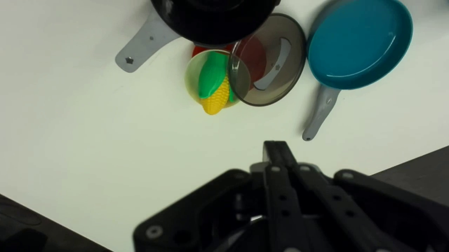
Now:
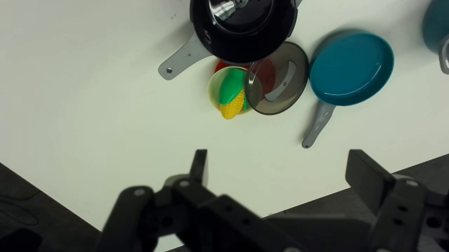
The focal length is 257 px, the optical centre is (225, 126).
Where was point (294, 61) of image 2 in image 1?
[287, 38]
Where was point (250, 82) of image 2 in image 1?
[234, 68]
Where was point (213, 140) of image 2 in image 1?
[200, 140]
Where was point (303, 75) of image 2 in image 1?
[300, 54]
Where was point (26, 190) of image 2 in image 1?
hidden
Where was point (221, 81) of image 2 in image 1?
[200, 69]
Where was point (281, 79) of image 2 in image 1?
[273, 62]
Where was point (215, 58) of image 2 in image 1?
[189, 42]
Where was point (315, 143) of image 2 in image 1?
[317, 134]
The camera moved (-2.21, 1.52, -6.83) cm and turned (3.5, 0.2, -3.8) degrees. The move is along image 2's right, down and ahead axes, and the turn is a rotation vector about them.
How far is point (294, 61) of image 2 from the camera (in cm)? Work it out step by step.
In image 1: (287, 38)
Lens distortion: small
With the camera's turn undone = (287, 38) rotated by (-3.5, -0.2, 3.8) degrees = (290, 59)
Parallax in x = 290 - 294 = -4 px, too small to triangulate
Estimated depth ≈ 38.0 cm
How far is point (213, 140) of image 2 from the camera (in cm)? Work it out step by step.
In image 1: (200, 140)
Lens distortion: small
With the camera's turn undone = (200, 140) rotated by (-3.5, -0.2, 3.8) degrees = (198, 154)
Parallax in x = 198 - 213 = -15 px
Pixels from centre = 198 - 225 = -27 px
Depth = (focal length · move right - pixels from centre · move ahead) / parallax = (257 · (-2.21) - (-27) · (-6.83)) / (-15) = (-567.97 - 184.41) / (-15) = -752.38 / (-15) = 50.2 cm
